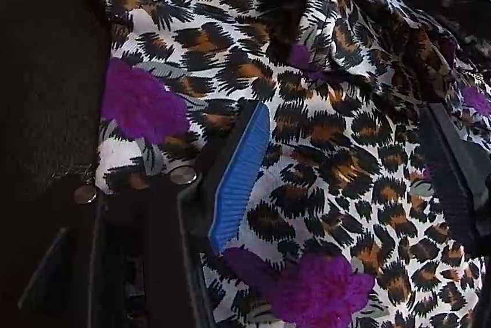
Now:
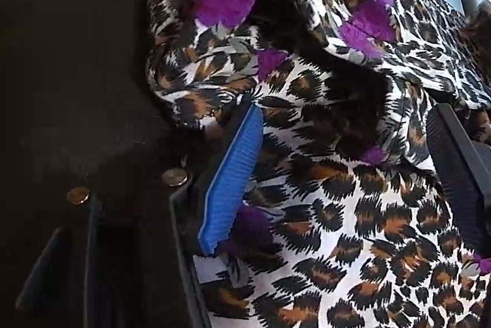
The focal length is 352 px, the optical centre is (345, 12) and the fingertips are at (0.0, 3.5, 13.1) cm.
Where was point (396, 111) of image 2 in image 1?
[319, 10]
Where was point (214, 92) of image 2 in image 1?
out of view
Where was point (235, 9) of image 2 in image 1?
out of view
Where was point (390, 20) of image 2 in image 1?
out of view
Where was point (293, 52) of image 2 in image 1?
out of view
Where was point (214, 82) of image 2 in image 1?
out of view
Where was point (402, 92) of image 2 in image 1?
out of view
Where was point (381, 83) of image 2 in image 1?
out of view
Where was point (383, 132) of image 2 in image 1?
[306, 29]
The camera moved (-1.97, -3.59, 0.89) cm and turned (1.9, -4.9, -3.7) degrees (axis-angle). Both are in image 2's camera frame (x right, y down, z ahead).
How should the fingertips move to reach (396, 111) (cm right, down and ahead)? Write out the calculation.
In image 1: (319, 10)
Lens distortion: small
Without the rotation = (319, 10) rotated by (-1.9, 4.9, 3.7) degrees = (349, 21)
Shift in y = 21 - 111 = -90 px
Pixels from centre = 21 - 12 = 9 px
Depth = (focal length · move down - pixels from centre · move ahead) / shift = (352 · (-3.59) - 9 · 0.89) / (-90) = (-1263.68 - 8.01) / (-90) = -1271.69 / (-90) = 14.1 cm
Right of the camera = (x - centre x) · depth / focal length = (396 - 345) · 14.1 / 352 = 2.0 cm
Down from the camera = (y - centre y) · depth / focal length = (111 - 12) · 14.1 / 352 = 4.0 cm
From the fingertips = (right, down, depth) - fingertips = (2.0, 4.0, 14.1) - (0.0, 3.5, 13.1) = (2.0, 0.5, 1.0) cm
Between the fingers? maybe
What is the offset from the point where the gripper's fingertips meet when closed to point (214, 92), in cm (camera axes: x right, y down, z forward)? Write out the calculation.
In image 1: out of view, so can't triangulate
Depth by eye ≈ 11.2 cm
Right of the camera ≈ -4.4 cm
Down from the camera ≈ 2.7 cm
From the fingertips = (right, down, depth) - fingertips = (-4.4, 2.7, 11.2) - (0.0, 3.5, 13.1) = (-4.4, -0.8, -1.9) cm
Between the fingers? maybe
